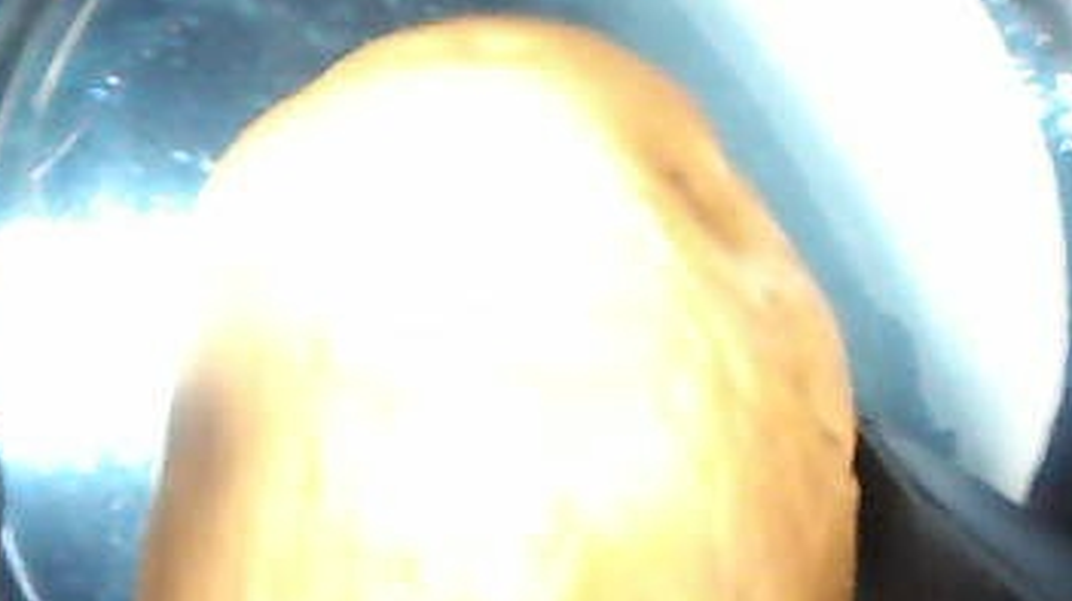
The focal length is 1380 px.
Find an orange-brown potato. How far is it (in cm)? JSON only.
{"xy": [499, 568], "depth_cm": 9.1}
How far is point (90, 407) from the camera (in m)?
0.149
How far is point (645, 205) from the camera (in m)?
0.099
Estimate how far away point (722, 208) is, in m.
0.103
